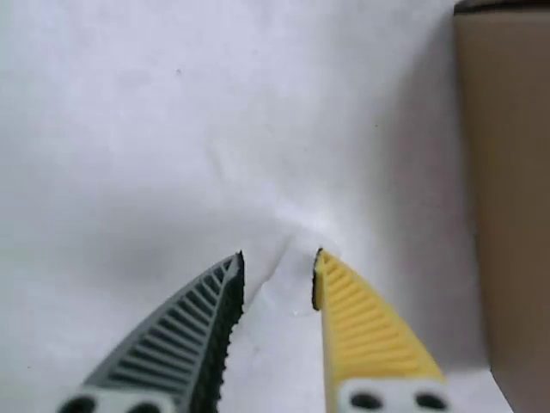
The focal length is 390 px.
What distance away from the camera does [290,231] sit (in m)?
0.15

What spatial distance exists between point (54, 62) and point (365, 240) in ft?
0.40

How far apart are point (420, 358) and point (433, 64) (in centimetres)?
9.0

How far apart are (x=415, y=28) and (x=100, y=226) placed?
0.419 ft

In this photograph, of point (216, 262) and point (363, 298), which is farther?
point (216, 262)

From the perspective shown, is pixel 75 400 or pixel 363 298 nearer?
pixel 75 400

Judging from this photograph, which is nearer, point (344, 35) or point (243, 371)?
point (344, 35)

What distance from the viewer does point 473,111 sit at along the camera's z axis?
120 mm

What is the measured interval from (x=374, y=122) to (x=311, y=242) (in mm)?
49

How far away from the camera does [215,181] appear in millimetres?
139

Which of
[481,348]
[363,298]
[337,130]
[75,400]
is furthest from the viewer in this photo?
[481,348]

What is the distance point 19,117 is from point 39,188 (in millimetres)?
25

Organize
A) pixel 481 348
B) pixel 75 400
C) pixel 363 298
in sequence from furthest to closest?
1. pixel 481 348
2. pixel 363 298
3. pixel 75 400

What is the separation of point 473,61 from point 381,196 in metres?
0.05

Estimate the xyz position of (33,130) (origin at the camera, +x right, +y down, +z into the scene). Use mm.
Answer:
(-82, -26, 132)

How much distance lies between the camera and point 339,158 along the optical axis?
0.447 feet

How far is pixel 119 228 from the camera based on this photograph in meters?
0.15

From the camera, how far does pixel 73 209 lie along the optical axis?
5.62 inches

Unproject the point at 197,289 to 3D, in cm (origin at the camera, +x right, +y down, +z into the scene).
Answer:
(-2.3, 2.4, 11.1)

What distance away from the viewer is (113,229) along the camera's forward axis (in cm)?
14.6

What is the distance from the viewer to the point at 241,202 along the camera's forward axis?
0.14 metres

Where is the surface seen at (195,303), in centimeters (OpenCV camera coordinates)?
(-2.2, 2.7, 10.7)

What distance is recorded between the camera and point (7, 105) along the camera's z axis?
0.424 ft
